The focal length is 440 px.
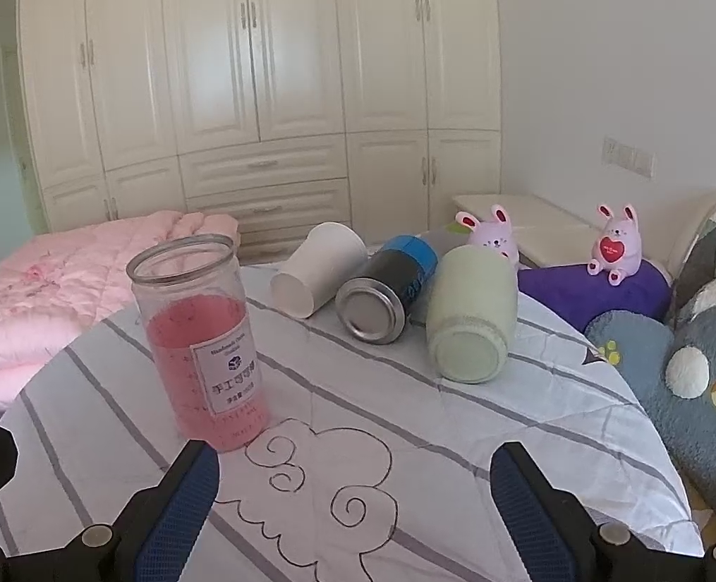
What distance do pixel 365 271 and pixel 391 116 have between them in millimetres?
1781

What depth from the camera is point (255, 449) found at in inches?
10.58

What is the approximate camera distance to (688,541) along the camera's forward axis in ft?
0.553

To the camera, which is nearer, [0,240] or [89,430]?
[89,430]

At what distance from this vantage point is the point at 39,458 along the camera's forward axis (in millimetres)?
249

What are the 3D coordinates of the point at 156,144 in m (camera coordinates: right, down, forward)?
(-0.939, -0.711, 1.829)

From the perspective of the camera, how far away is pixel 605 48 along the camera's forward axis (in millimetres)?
1145

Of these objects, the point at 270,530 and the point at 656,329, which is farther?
the point at 656,329

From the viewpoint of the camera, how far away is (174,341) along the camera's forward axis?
0.232 meters

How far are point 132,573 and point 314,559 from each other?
0.529ft

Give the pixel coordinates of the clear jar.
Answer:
(203, 347)

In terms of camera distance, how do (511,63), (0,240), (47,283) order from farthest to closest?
(0,240)
(511,63)
(47,283)

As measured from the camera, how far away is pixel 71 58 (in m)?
1.543

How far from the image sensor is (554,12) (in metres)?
1.354

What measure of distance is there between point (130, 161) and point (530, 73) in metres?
1.875

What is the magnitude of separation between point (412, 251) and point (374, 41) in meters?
1.783

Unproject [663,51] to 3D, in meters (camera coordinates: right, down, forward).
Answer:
(0.884, -0.731, 0.898)

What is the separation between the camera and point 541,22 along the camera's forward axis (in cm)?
146.3
